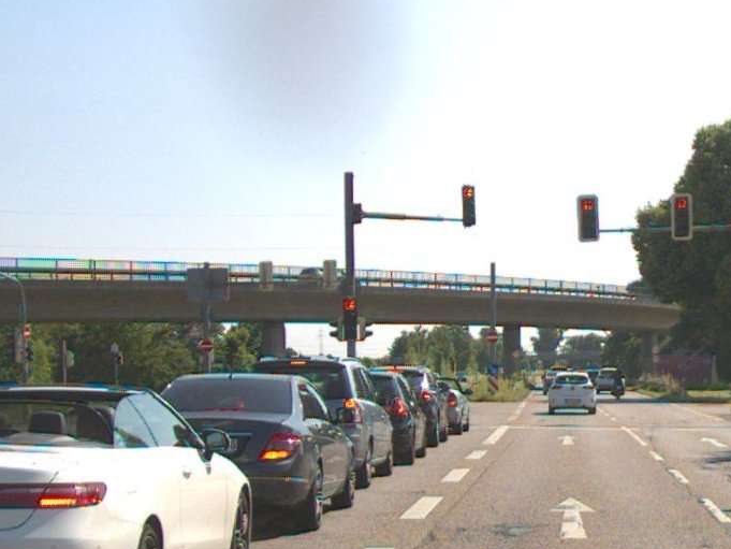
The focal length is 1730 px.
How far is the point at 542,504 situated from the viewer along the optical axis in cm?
1953

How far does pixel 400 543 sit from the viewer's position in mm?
15199

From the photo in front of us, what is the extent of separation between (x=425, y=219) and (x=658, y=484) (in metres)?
28.8

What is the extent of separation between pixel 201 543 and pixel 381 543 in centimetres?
453

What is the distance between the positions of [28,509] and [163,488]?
4.32ft

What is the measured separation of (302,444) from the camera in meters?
16.2

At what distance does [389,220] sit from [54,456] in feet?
135

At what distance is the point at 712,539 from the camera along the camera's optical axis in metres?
15.3

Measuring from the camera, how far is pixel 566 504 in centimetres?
1946

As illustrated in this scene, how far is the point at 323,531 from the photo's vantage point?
1652cm

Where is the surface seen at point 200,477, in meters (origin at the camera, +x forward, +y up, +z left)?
(11.01, -1.21, 1.02)

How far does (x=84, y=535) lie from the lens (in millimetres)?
8947

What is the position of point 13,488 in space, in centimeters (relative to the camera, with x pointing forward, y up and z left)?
(891, -102, 173)

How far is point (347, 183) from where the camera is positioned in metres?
49.5

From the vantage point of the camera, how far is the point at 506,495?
813 inches

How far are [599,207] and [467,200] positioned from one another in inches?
166

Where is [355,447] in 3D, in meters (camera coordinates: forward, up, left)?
(19.71, -1.86, 0.11)
